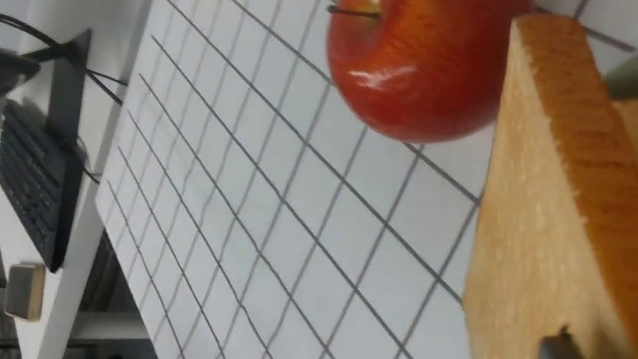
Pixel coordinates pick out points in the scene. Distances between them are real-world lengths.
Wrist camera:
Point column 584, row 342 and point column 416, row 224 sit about 0.23 metres from each other.
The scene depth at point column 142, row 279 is 0.64 metres.
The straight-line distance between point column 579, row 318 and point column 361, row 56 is 0.17 metres.
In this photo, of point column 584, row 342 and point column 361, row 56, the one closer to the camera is point column 584, row 342.
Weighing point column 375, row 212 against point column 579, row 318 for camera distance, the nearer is point column 579, row 318.
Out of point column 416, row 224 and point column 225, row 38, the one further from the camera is point column 225, row 38.
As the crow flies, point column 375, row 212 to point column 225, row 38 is 0.26 metres.
